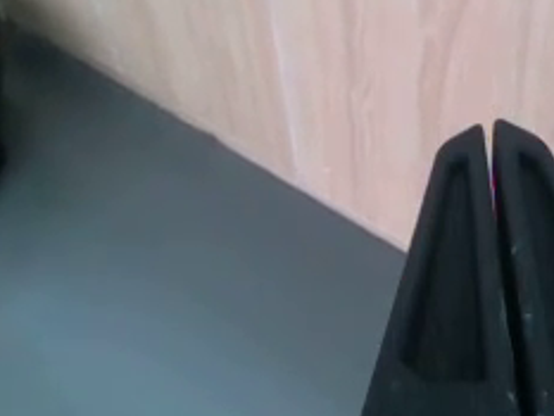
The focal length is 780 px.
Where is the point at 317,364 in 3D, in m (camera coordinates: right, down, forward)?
(0.057, 0.192, 0.977)

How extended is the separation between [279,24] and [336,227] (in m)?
0.321

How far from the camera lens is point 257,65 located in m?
0.969

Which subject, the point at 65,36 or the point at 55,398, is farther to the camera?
the point at 65,36

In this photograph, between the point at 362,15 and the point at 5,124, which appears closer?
the point at 362,15

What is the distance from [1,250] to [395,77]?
0.636 metres

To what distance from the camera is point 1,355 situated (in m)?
1.058

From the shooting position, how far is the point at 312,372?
974 millimetres

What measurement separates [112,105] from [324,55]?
52.9 cm

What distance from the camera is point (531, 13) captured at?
2.091ft

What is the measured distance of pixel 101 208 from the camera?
1178 millimetres

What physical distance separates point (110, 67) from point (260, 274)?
43.1 cm

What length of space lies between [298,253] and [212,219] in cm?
13.7

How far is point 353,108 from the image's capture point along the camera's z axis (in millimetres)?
893

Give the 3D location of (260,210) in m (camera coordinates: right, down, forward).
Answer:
(-0.015, 0.002, 1.132)

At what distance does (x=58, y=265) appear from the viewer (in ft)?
3.704

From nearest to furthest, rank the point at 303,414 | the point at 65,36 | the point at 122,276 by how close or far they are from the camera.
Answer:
1. the point at 303,414
2. the point at 122,276
3. the point at 65,36

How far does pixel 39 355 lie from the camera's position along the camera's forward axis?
1.049 m

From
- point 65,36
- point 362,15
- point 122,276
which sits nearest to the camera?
point 362,15

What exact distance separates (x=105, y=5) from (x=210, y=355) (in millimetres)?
510

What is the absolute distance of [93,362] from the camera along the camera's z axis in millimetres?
1031

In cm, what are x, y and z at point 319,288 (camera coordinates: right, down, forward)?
(6.4, 10.6, 104.3)
